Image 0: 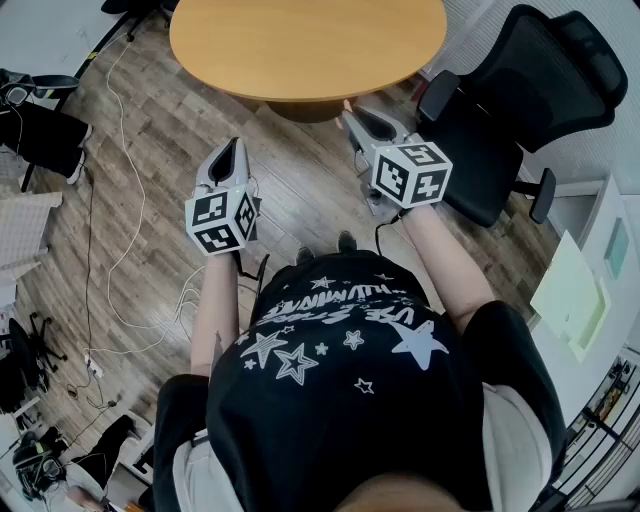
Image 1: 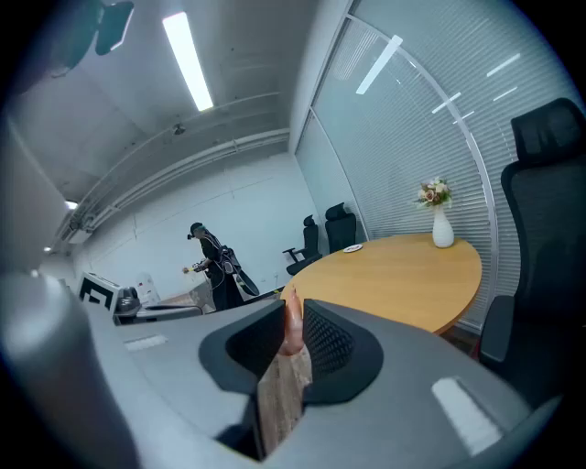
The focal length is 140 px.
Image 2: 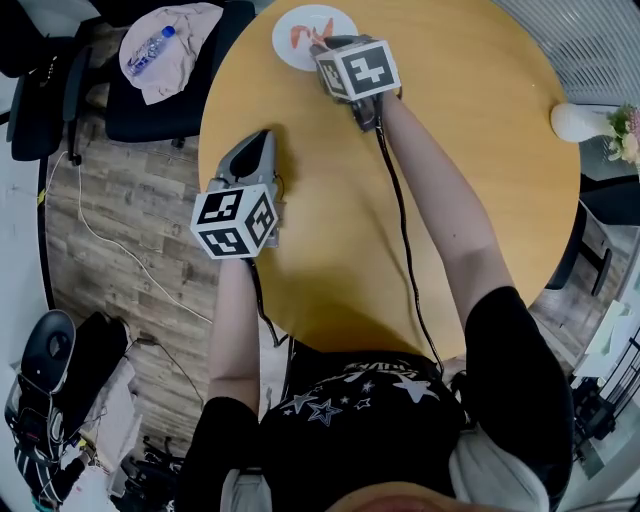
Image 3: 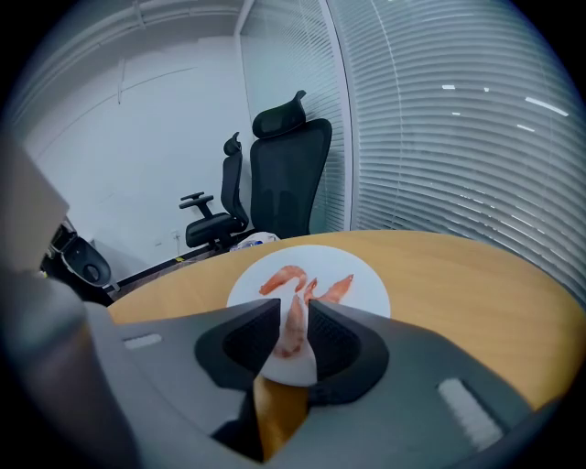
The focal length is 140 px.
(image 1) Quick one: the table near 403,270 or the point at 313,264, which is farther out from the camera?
The point at 313,264.
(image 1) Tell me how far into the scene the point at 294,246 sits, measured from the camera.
~2.53 metres.
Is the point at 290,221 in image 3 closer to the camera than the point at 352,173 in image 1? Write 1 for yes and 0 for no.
1
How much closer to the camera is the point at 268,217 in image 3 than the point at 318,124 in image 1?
0.66 metres.
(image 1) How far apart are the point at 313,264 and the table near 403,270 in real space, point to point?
~0.66 metres.
